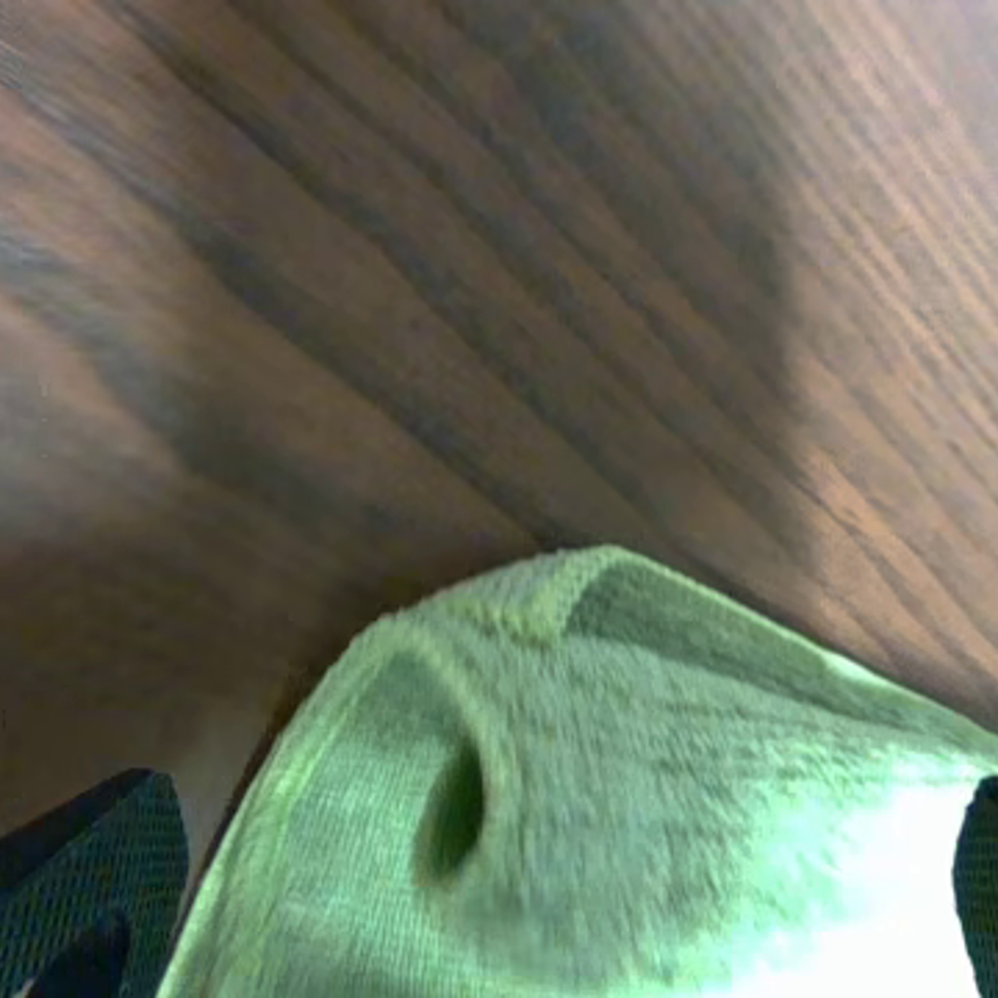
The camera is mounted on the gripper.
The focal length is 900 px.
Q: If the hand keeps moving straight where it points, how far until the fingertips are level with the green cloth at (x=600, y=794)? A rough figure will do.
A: ~0.03 m
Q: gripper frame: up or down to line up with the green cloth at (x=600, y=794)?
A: down
